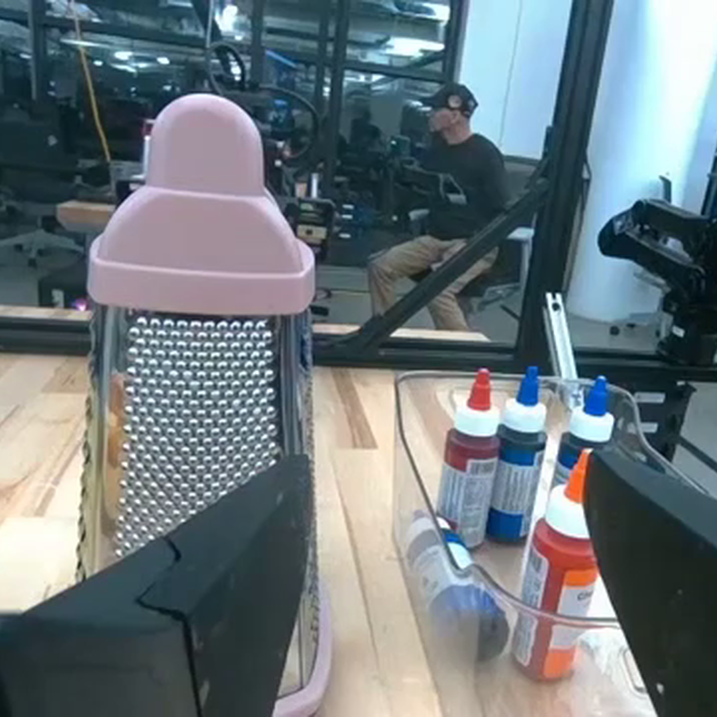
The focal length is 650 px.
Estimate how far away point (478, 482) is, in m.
0.42
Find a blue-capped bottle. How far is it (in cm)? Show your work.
Location: (520, 435)
Endpoints: (509, 540), (531, 368)
Span in the image = √((531 - 509)² + (540 - 368)²) = 173 px
True span ≈ 12.0 cm
Distance from the camera = focal length · true span / span in the image = 650 · 12.0 / 173 = 45.1 cm
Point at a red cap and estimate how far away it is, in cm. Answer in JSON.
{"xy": [480, 391], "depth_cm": 41.6}
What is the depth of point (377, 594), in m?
0.38
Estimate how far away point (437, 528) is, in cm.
37.7
